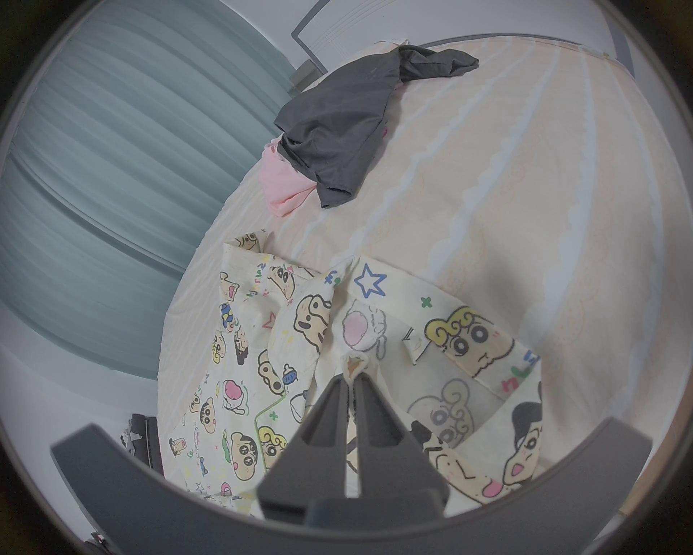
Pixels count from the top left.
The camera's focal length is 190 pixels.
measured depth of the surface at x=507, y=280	9.2 cm
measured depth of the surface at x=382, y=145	22.7 cm
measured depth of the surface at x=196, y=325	39.7 cm
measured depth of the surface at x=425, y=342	10.5 cm
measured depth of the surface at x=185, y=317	51.7 cm
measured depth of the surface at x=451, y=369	9.2 cm
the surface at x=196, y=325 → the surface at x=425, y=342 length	53.3 cm
